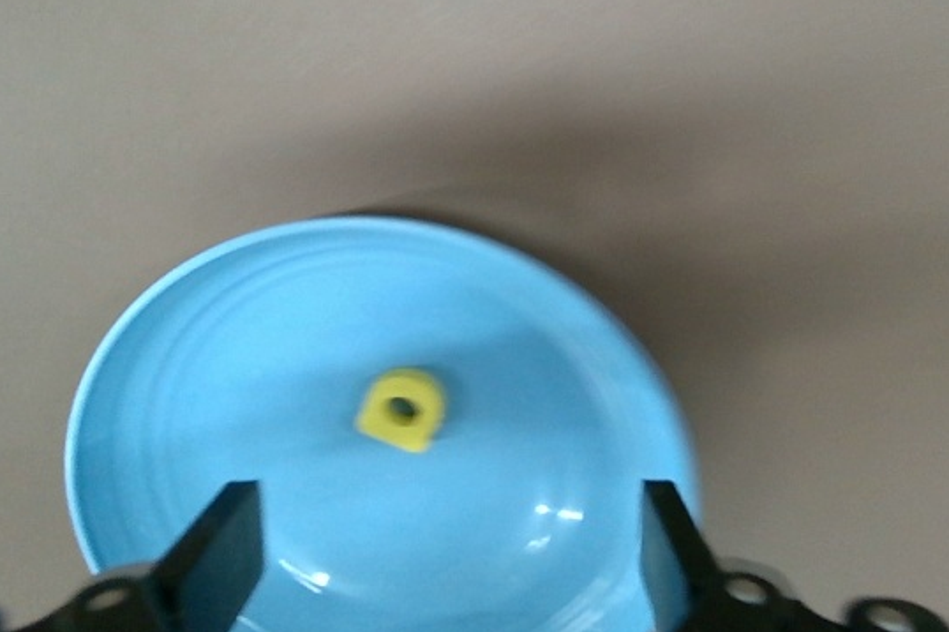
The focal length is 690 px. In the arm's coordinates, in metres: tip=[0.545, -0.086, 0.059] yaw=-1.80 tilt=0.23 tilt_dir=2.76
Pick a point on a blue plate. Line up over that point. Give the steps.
Blue plate: pixel (487, 542)
Spot straight below the gripper: (469, 377)
Offset right in the image: about 0.004 m
Offset up in the image: about -0.065 m
Image right, in the arm's axes = (cos(yaw), sin(yaw)) = (cos(-1.80), sin(-1.80)) = (-0.227, -0.974)
Image up, in the arm's axes = (-sin(yaw), cos(yaw)) = (0.974, -0.227)
Move = offset right * image right + offset up * image up = 0.004 * (-0.227, -0.974) + (-0.065) * (0.974, -0.227) = (-0.064, 0.011) m
New position = tip + move = (0.545, -0.086) + (-0.064, 0.011) = (0.481, -0.075) m
Length of the move = sqrt((-0.064)^2 + 0.011^2) = 0.065 m
Lined up to begin with (within 0.02 m)? 0.065 >= 0.02, so no
